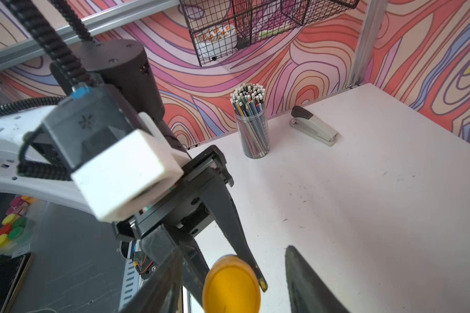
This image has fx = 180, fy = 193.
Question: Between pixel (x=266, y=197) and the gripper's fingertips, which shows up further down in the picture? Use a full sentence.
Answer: In the picture, the gripper's fingertips appear further down.

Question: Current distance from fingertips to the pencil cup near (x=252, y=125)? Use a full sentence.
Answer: The pencil cup near (x=252, y=125) lies roughly 14.9 inches from the fingertips.

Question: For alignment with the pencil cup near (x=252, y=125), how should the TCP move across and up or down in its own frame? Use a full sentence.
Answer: Move the gripper 1.7 inches to the right and 1.9 inches down.

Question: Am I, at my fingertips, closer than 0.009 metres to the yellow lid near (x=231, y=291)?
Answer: Nope.

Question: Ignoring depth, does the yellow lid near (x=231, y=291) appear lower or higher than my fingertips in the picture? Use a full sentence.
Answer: The yellow lid near (x=231, y=291) is lower in the picture.

